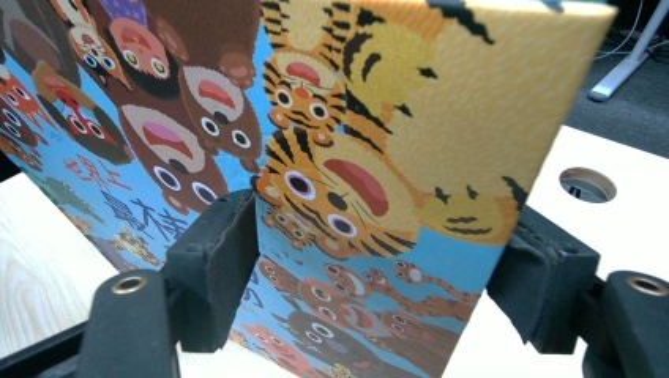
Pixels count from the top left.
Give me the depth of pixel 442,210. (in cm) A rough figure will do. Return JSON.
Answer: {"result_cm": 7}
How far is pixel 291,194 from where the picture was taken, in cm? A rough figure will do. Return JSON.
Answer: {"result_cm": 9}
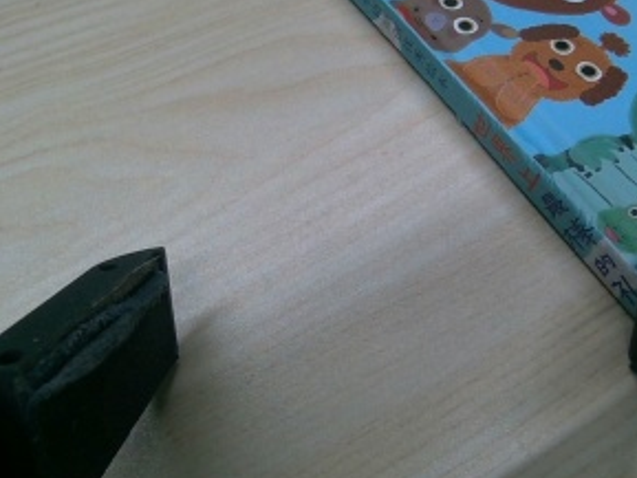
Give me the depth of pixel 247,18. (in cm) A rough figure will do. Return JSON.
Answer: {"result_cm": 15}
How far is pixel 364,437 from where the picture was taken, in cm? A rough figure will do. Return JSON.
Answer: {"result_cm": 9}
